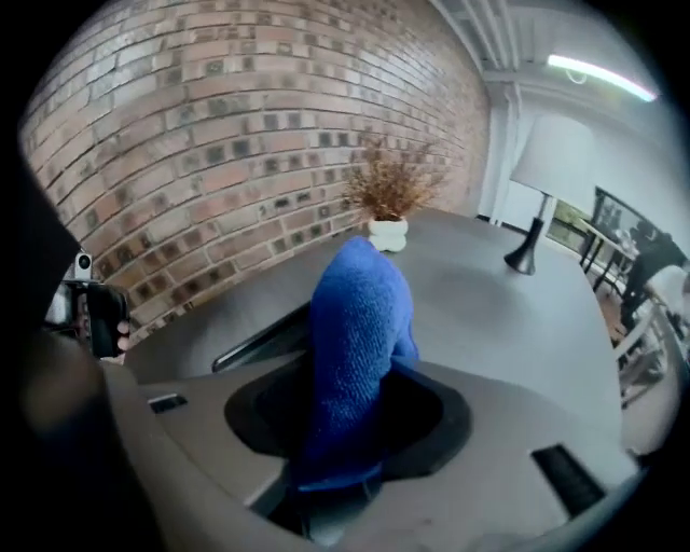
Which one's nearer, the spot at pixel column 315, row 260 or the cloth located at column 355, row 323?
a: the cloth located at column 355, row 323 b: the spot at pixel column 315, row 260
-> a
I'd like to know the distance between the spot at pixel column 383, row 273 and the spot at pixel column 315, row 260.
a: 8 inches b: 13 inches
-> b
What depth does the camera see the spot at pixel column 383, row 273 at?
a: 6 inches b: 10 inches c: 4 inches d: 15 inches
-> c
